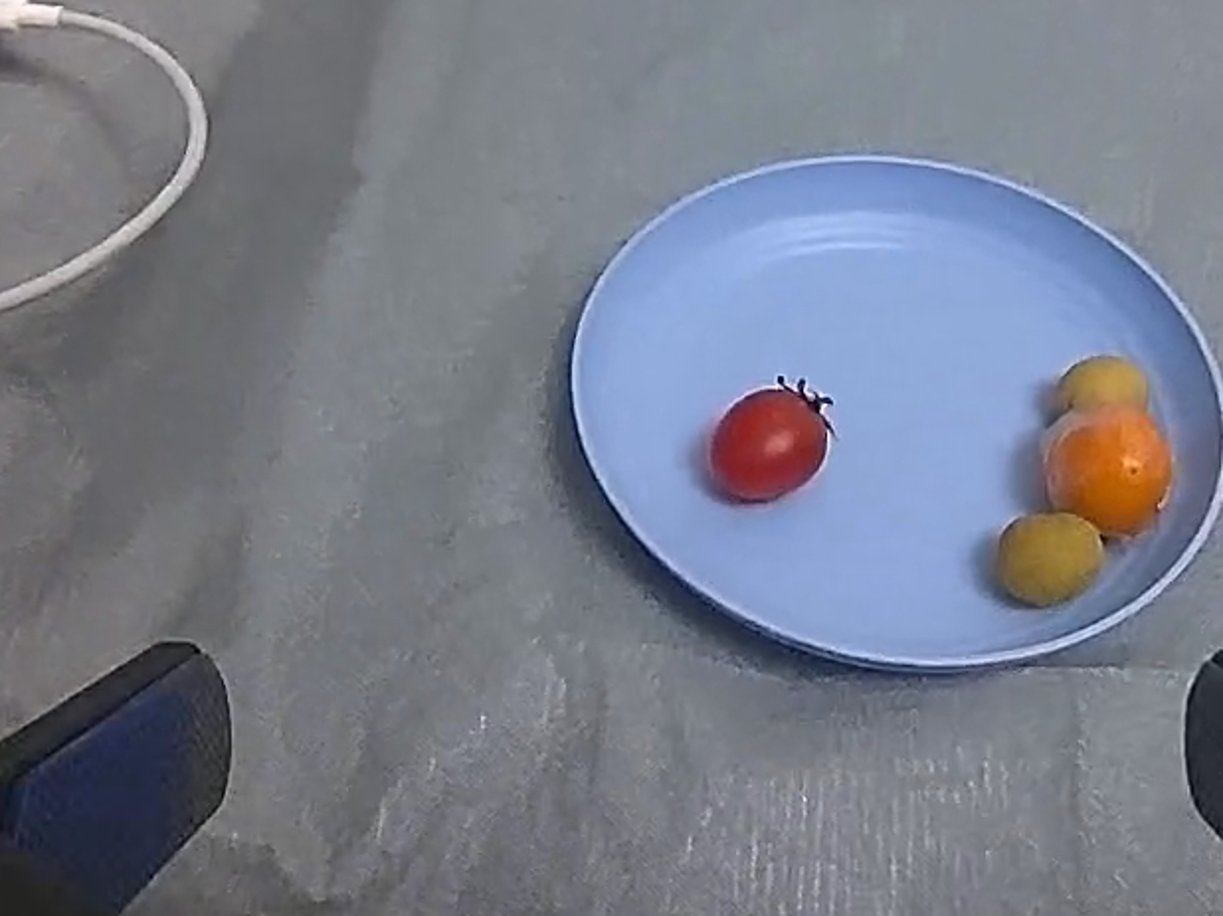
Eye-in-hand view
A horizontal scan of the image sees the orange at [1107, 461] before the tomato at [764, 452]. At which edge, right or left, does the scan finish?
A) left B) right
A)
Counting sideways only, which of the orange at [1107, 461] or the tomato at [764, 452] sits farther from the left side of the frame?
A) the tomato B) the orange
B)
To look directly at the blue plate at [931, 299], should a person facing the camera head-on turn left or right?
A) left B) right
A)
